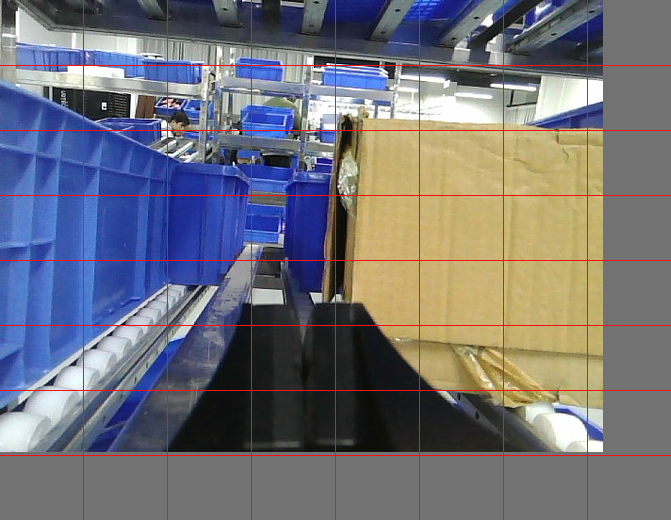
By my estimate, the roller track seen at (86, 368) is 13.3 inches from the camera.
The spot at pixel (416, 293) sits 13.6 inches from the camera.
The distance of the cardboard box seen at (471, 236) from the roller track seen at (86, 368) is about 11.6 inches.
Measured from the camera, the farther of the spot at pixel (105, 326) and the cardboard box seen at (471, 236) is the spot at pixel (105, 326).
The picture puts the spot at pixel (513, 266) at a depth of 13.4 inches.
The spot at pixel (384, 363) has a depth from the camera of 3.4 inches.
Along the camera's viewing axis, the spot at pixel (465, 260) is 13.5 inches out.
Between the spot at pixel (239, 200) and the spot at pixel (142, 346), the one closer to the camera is the spot at pixel (142, 346).
